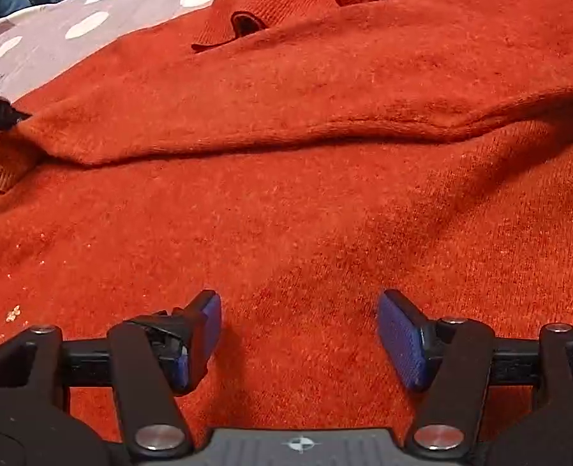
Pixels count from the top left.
quick check: the surface at 381,140 or the surface at 449,284 closer to cam? Answer in a sentence. The nearer one is the surface at 449,284.
quick check: the surface at 113,320 or the surface at 224,158 closer to cam? Answer in a sentence. The nearer one is the surface at 113,320.
quick check: the surface at 53,82 or the surface at 147,262 closer to cam? Answer in a sentence. The nearer one is the surface at 147,262.
Distance of the surface at 561,295 from camera < 3 inches? no
What is the distance between the surface at 147,262 and the surface at 561,295, measured point to point? Tell me briefly. Close to 6.7 inches.
